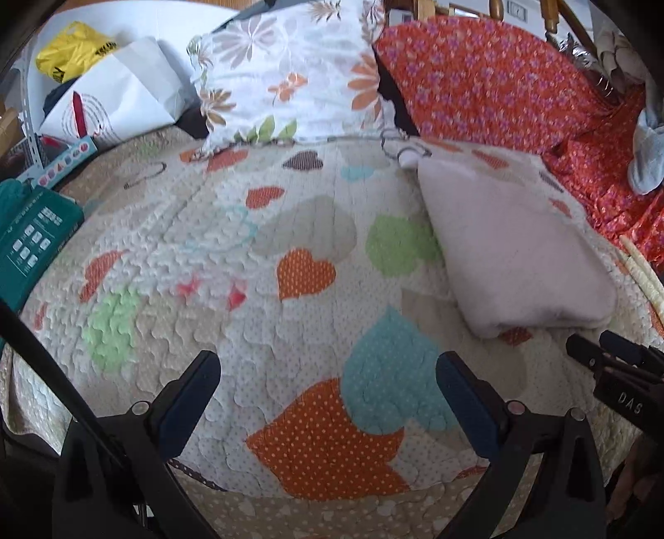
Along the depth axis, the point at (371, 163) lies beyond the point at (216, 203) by 2 in.
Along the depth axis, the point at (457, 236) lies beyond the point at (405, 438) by 3 in.
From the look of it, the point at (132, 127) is 17 in from the camera.
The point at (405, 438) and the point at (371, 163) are 15 in apart.
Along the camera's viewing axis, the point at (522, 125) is 17 in out.
